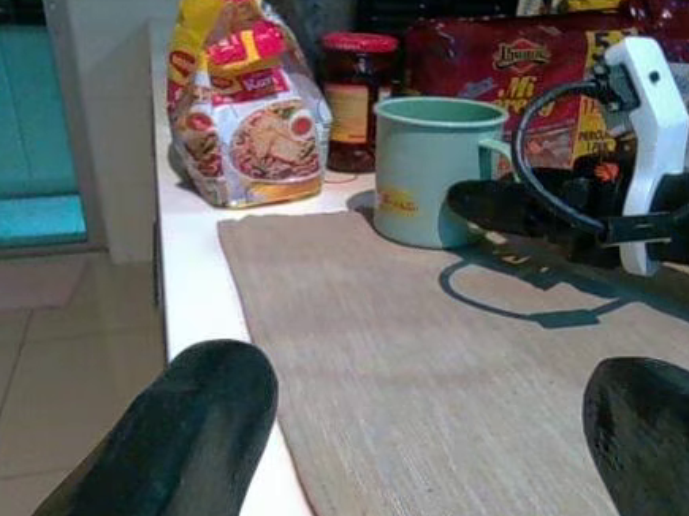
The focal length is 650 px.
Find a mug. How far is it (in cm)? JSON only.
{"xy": [433, 168], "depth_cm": 38.7}
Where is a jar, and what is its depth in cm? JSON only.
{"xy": [358, 75], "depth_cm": 51.4}
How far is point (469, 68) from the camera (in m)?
0.486
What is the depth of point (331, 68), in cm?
51.8
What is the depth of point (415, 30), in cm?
50.2
